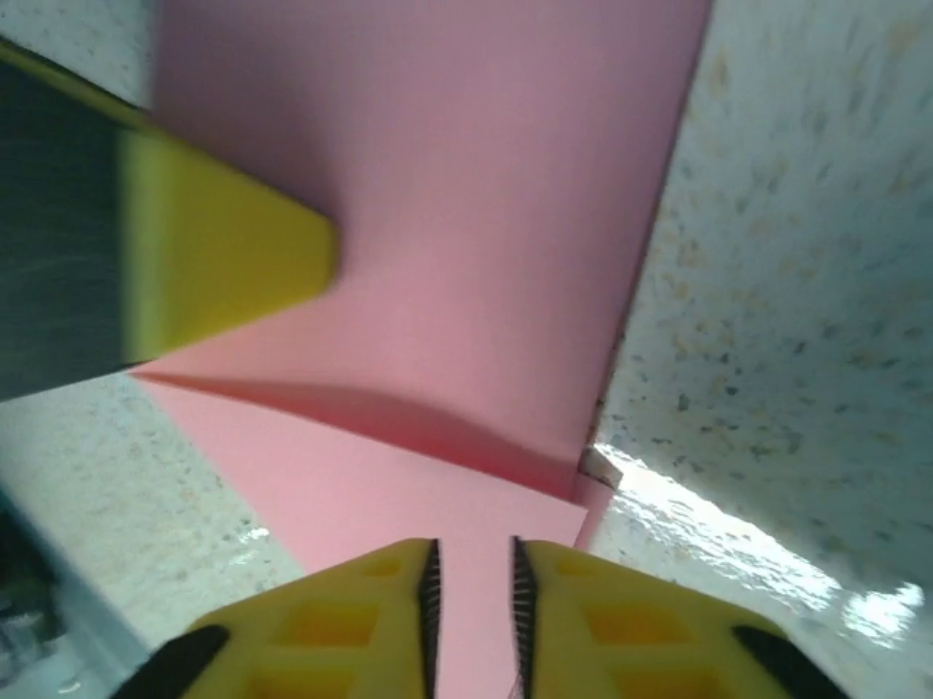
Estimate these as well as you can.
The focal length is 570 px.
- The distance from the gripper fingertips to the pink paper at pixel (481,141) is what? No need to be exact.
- approx 85 millimetres
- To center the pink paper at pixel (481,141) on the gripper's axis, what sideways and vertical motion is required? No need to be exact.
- 1 millimetre to the right, then 59 millimetres up
